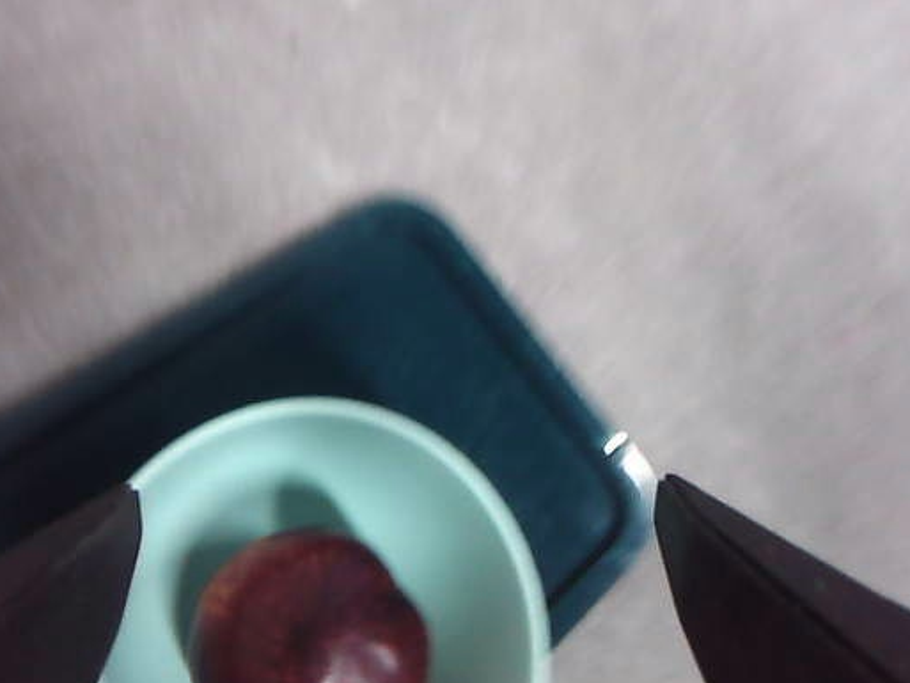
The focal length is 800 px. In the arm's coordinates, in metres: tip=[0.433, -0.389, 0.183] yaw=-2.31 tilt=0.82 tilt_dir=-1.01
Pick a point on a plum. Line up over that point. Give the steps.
Plum: at (309, 634)
Going straight down, the gripper lands at: (305, 573)
Error right in the picture ≈ 0.001 m
Error up in the picture ≈ -0.014 m
Picture right, in the arm's axes = (cos(yaw), sin(yaw)) = (cos(-2.31), sin(-2.31)) = (-0.674, -0.739)
Picture up, in the arm's axes = (-sin(yaw), cos(yaw)) = (0.739, -0.674)
Move = error right × picture right + error up × picture up = 0.001 × (-0.674, -0.739) + (-0.014) × (0.739, -0.674) = (-0.011, 0.009) m
New position = tip + move = (0.433, -0.389) + (-0.011, 0.009) = (0.422, -0.380) m
Length of the move = √((-0.011)² + 0.009²) = 0.014 m
Lined up before the move (within 0.02 m)? 0.014 < 0.02, so yes
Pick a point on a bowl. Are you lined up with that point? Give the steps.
Bowl: at (495, 541)
Going straight down, the gripper lands at: (305, 573)
Error right in the picture ≈ 0.056 m
Error up in the picture ≈ 0.012 m
Picture right, in the arm's axes = (cos(yaw), sin(yaw)) = (cos(-2.31), sin(-2.31)) = (-0.674, -0.739)
Picture up, in the arm's axes = (-sin(yaw), cos(yaw)) = (0.739, -0.674)
Move = error right × picture right + error up × picture up = 0.056 × (-0.674, -0.739) + 0.012 × (0.739, -0.674) = (-0.029, -0.049) m
New position = tip + move = (0.433, -0.389) + (-0.029, -0.049) = (0.404, -0.438) m
Length of the move = √((-0.029)² + (-0.049)²) = 0.057 m
Lined up (within 0.02 m)? 0.057 ≥ 0.02, so no
